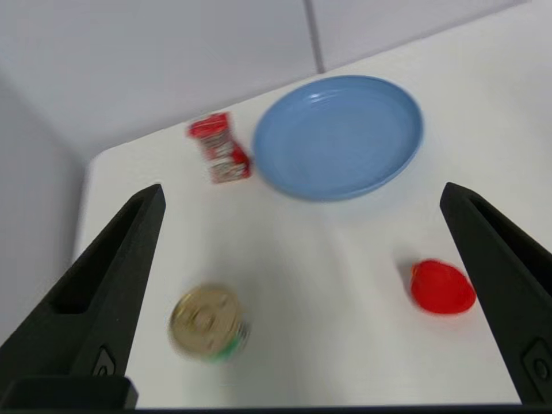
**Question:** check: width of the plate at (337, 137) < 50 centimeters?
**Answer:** yes

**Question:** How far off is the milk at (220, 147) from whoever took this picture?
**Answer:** 42.1 centimeters

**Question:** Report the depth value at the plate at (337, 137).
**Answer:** 45.9 centimeters

